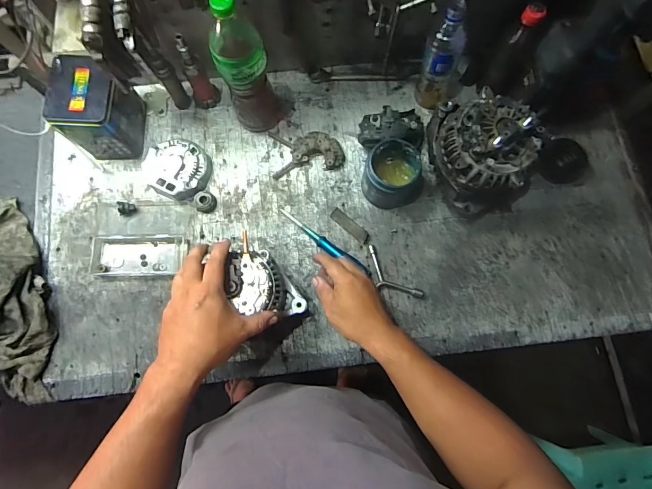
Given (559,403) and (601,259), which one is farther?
(559,403)

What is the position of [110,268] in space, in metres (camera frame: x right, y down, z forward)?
(-0.387, 0.042, 0.675)

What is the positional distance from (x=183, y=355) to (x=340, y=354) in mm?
295

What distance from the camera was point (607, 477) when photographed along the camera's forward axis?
103.3cm

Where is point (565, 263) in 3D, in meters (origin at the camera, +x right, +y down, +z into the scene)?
(0.441, 0.035, 0.691)

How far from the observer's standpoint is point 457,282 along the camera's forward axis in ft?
2.213

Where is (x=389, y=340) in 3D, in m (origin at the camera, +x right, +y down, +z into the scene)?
(0.085, 0.129, 0.505)

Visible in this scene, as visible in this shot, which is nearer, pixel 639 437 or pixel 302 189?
pixel 302 189

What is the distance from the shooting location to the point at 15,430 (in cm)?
134.4

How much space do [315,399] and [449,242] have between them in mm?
394

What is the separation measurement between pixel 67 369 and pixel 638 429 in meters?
1.791

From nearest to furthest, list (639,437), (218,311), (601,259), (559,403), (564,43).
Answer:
(218,311), (564,43), (601,259), (639,437), (559,403)

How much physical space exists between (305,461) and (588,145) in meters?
0.792

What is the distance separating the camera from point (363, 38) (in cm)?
70.5

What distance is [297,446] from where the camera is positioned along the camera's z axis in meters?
0.347

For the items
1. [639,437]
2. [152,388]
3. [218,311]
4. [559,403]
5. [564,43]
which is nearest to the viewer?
[152,388]

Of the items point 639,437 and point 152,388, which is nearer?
point 152,388

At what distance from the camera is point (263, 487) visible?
0.304 meters

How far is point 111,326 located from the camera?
0.654 meters

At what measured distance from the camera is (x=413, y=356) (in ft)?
1.617

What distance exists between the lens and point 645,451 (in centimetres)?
105.2

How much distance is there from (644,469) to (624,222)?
31.53 inches

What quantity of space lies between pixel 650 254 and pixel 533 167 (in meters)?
0.267
